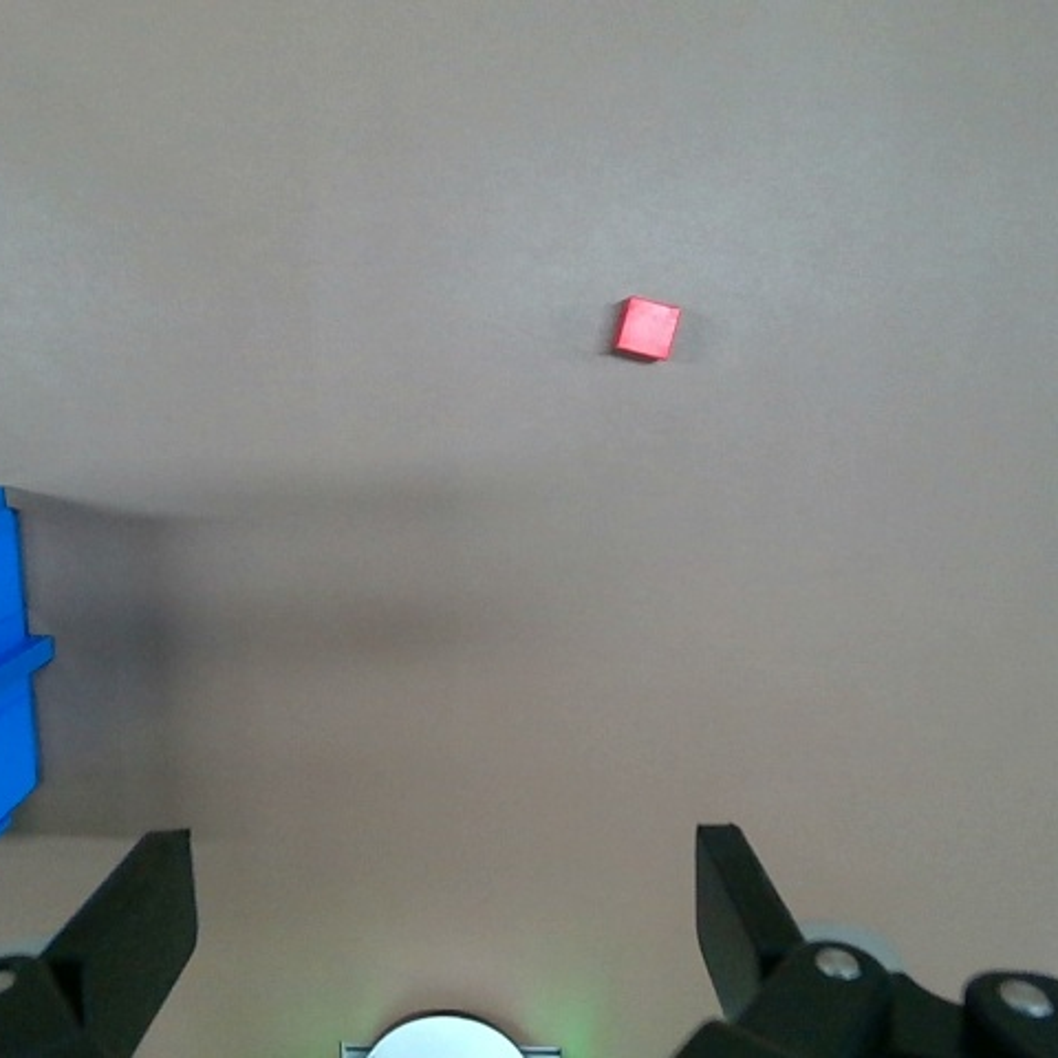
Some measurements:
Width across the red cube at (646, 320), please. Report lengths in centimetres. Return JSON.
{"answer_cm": 3.6}
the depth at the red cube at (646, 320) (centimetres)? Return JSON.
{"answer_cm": 56.4}
